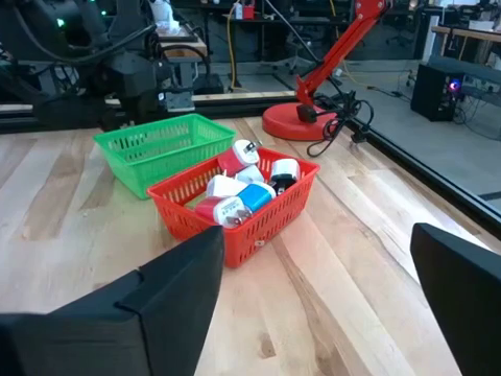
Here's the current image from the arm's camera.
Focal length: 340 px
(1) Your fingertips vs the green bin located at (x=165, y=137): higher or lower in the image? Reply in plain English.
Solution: In the image, the fingertips appear lower than the green bin located at (x=165, y=137).
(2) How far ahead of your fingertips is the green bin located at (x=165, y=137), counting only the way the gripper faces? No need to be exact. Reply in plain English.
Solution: 0.40 meters in the pointing direction.
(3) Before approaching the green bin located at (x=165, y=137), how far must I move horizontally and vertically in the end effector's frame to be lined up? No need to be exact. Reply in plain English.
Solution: Move 0.20 meters left and 0.05 meters down.
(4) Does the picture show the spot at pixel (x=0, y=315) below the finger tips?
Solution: Yes.
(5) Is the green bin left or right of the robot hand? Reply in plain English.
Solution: Should be left.
